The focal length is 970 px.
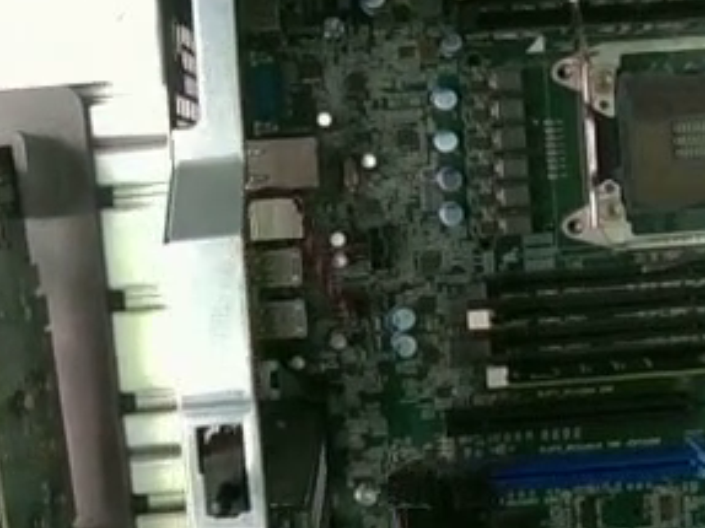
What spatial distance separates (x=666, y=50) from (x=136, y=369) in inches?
9.16

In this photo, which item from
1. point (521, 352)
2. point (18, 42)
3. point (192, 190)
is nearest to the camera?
point (192, 190)

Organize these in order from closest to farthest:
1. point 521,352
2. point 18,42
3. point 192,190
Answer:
point 192,190, point 521,352, point 18,42

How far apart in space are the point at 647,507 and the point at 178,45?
249 millimetres

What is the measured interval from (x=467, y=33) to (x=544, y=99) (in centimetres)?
3.7

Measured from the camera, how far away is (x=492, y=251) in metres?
0.352

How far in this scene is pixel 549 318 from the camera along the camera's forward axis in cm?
35.1

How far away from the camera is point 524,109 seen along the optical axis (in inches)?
13.68

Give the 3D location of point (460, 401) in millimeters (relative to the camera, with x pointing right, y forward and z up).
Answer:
(40, 357, -50)

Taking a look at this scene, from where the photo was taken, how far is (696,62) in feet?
1.136

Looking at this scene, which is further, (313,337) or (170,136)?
(313,337)

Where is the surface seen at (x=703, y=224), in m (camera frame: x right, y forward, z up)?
(0.129, 0.350, 0.015)

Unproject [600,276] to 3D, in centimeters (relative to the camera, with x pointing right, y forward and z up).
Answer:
(9.0, 35.0, -0.4)

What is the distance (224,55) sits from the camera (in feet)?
0.706

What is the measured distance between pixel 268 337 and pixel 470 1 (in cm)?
13.9

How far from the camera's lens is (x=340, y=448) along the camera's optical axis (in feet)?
1.181

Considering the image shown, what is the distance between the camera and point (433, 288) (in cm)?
35.4

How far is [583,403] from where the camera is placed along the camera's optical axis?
35.2cm

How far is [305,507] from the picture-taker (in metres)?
0.253

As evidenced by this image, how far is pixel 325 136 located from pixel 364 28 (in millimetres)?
42

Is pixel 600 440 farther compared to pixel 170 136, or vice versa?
pixel 600 440

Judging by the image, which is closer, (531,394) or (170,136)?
(170,136)

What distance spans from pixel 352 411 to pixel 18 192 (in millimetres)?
140
